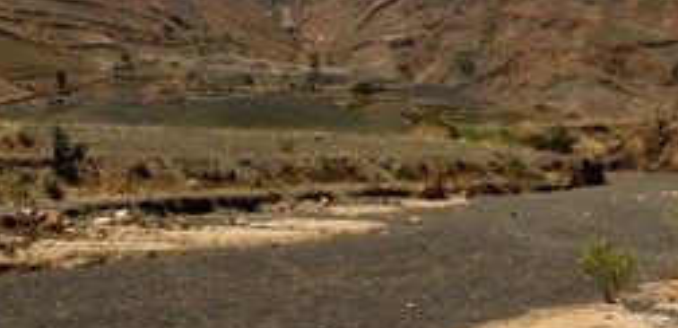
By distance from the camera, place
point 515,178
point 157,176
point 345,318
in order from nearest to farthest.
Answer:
point 345,318, point 157,176, point 515,178

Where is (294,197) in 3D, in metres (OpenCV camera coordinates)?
(-1.62, 1.20, 40.86)

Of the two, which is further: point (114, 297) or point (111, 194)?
point (111, 194)

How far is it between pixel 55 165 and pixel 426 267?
19226 millimetres

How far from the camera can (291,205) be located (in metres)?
39.7

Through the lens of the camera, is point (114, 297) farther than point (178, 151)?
No

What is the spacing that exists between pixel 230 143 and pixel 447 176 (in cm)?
1024

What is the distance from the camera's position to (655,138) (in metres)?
70.8

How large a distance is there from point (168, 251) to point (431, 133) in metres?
52.6

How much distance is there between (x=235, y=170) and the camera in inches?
1847

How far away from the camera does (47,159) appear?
41.6 m

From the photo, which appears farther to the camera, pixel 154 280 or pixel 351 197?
pixel 351 197

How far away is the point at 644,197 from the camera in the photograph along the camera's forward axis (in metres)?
46.9

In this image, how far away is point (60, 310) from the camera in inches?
779

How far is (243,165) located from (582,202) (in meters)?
13.8

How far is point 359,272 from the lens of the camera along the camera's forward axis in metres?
24.9

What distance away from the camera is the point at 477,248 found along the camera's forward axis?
1129 inches

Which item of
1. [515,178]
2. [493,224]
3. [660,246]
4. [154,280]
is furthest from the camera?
[515,178]

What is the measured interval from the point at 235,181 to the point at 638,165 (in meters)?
34.4

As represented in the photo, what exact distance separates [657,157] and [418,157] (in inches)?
714

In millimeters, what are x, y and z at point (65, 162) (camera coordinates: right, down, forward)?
(-9726, -41, 39943)

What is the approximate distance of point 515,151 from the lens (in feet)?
227

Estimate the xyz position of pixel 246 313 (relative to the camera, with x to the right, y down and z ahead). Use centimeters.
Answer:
(-163, 260, 1988)
